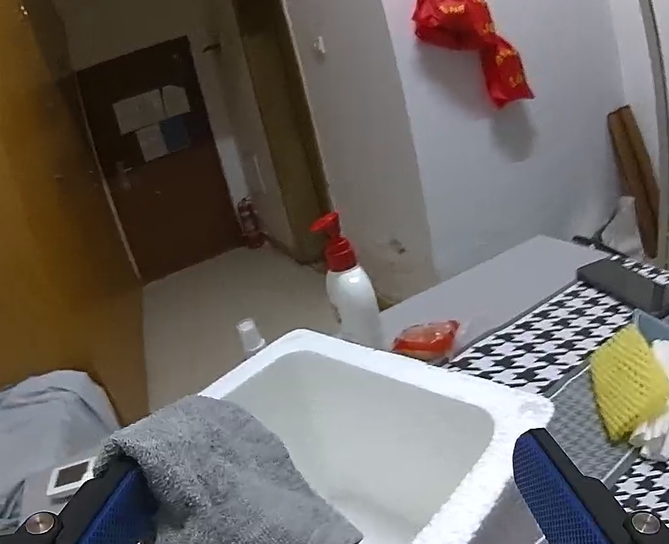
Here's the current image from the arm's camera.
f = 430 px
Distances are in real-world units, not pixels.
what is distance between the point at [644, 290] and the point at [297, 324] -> Straight-line distance, the point at [644, 290] to the point at [297, 324]: 1.96 m.
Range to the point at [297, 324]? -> The distance between the lens and the point at [297, 324] is 2.31 m.
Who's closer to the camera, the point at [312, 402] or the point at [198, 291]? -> In the comparison between the point at [312, 402] and the point at [198, 291], the closer to the camera is the point at [312, 402].
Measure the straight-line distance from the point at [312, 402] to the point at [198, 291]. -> The straight-line distance between the point at [312, 402] and the point at [198, 291] is 3.08 m.
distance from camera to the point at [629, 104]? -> From the viewpoint of this photo, the point at [629, 104] is 1.95 m away.
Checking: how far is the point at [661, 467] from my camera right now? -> The point at [661, 467] sits 0.25 m from the camera.
